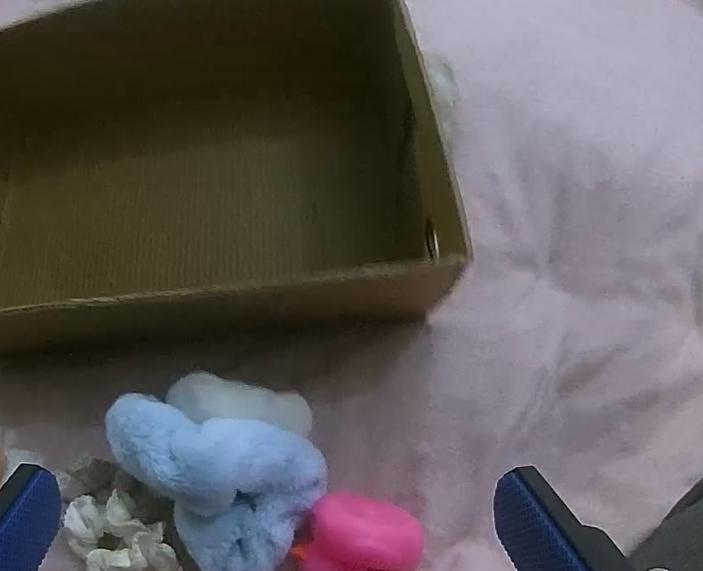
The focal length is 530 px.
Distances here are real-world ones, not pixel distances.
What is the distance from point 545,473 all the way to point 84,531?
0.214m

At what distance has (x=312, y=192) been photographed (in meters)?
0.317

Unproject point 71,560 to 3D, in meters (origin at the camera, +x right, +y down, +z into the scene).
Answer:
(-0.129, 0.129, 0.196)

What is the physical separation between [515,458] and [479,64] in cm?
37.3

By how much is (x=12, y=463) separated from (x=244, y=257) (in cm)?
17.7

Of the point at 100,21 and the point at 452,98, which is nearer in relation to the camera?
the point at 100,21

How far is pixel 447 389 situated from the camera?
0.817 feet

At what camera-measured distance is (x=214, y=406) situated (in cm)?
20.5

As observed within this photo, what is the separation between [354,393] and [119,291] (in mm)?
151

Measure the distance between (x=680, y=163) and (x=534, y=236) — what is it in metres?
0.168

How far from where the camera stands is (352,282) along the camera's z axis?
203 mm

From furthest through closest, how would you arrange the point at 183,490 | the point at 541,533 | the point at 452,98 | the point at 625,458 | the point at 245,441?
1. the point at 452,98
2. the point at 625,458
3. the point at 245,441
4. the point at 183,490
5. the point at 541,533

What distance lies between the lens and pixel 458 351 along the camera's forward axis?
0.265 m

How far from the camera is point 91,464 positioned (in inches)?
8.92

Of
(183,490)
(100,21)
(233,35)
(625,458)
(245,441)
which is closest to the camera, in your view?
(183,490)

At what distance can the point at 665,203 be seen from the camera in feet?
1.088

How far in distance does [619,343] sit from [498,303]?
0.075 m

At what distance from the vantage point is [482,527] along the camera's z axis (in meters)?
0.209

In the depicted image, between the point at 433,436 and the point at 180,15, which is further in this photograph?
the point at 180,15

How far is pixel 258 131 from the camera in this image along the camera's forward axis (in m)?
0.330

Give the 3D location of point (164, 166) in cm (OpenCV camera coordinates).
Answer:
(-11.9, -7.9, 32.0)

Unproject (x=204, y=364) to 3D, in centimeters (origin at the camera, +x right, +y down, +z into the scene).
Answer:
(-7.7, 4.1, 26.6)
